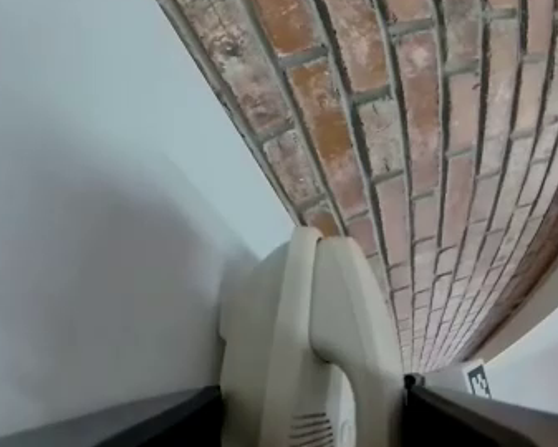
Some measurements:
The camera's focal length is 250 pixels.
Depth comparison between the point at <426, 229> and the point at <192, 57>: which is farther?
point at <426, 229>
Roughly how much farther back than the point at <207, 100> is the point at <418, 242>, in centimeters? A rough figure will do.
20
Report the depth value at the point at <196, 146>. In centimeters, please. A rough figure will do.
22
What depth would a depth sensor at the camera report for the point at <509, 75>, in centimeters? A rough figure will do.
23
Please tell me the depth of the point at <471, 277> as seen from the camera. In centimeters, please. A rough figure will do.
58
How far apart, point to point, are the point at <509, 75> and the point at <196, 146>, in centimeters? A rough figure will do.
38
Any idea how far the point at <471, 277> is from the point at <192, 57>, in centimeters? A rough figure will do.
78
